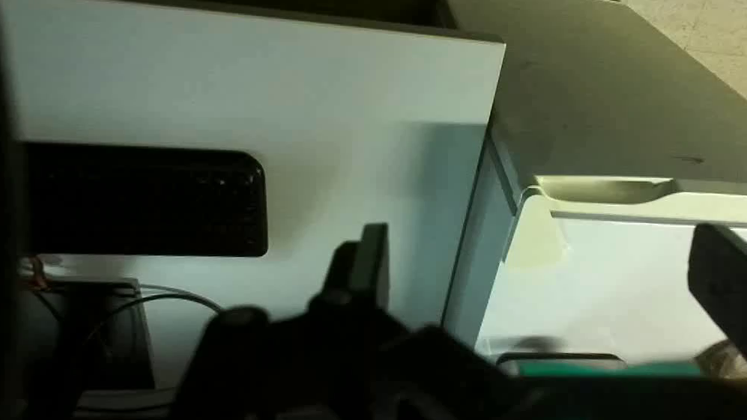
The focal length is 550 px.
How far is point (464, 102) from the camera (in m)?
0.725
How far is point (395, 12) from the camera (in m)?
1.395
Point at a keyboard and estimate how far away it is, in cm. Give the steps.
Location: (151, 202)
Opposite edges: (27, 200), (266, 198)
Span in pixels = √((266 − 27)² + (200 − 198)²) = 239 px
Actual span ≈ 31.0 cm
Distance from the camera = focal length × actual span / span in pixels = 550 × 31.0 / 239 = 71.3 cm
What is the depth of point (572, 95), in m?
0.859
